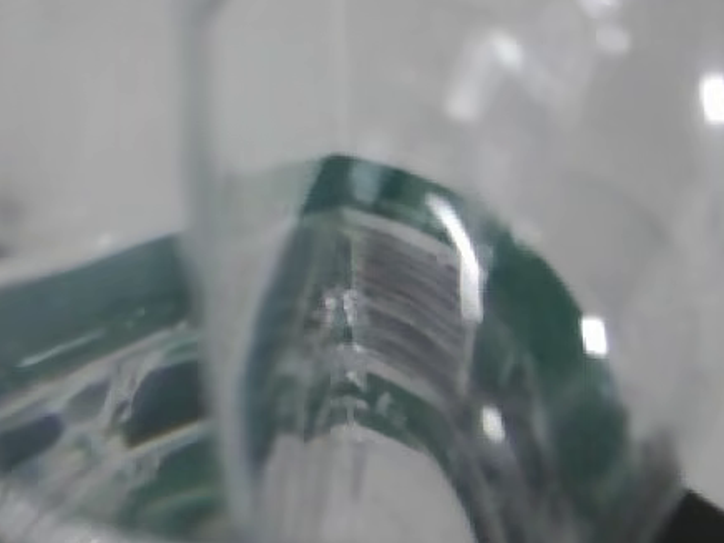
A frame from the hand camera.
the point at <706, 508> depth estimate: 7.9 cm.
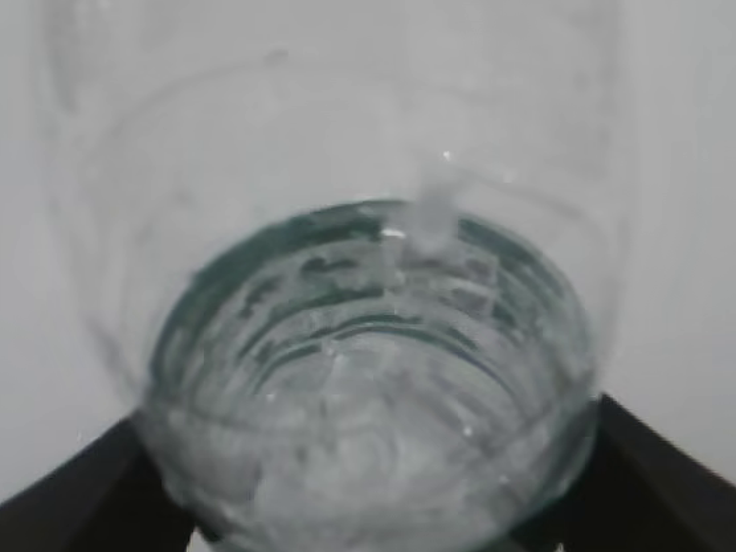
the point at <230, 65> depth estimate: 31.4 cm.
